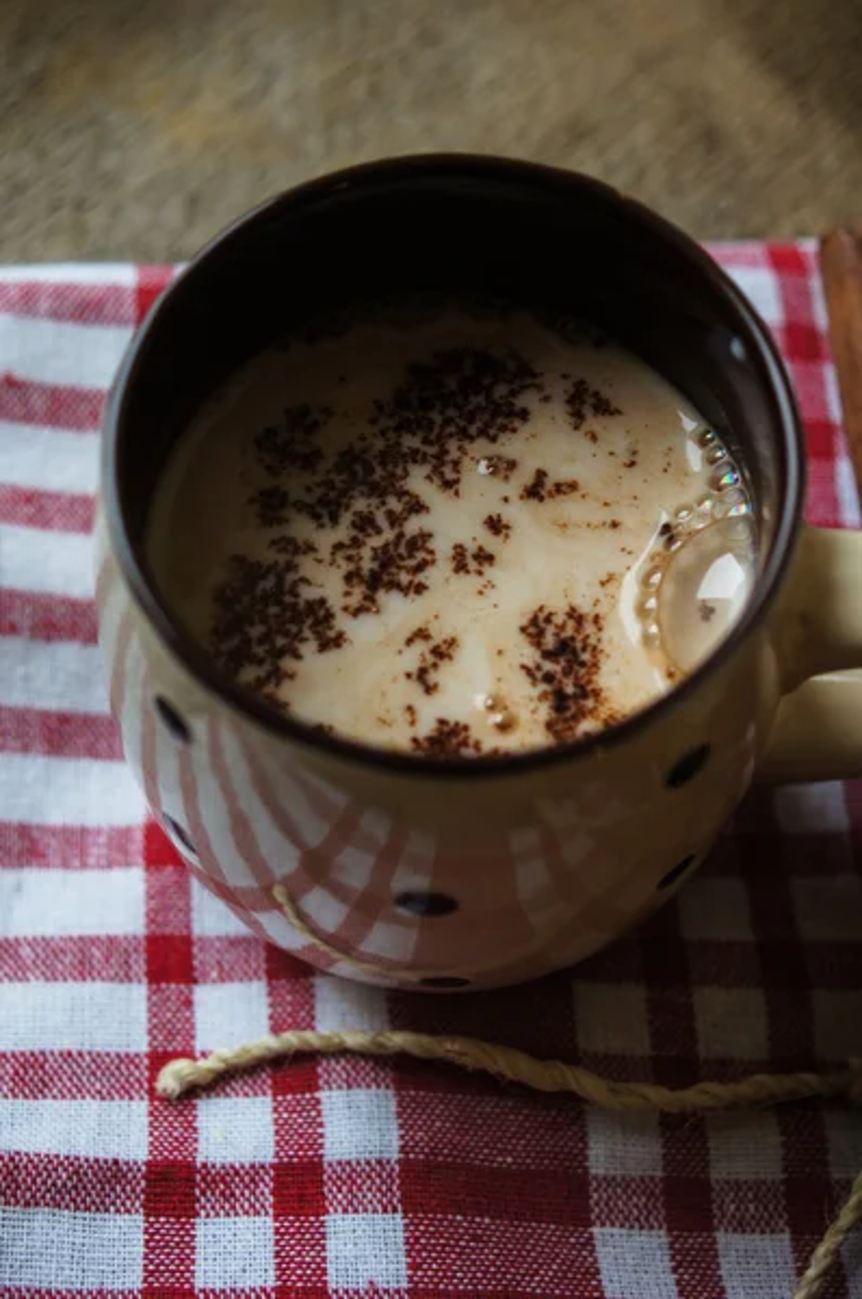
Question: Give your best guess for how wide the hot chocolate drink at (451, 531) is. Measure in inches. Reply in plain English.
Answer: The true width of the hot chocolate drink at (451, 531) is 3.1 in.

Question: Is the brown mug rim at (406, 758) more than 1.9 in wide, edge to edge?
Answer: yes

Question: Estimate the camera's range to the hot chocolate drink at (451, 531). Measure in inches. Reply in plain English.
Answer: The z-distance from the camera to the hot chocolate drink at (451, 531) is 13.6 in.

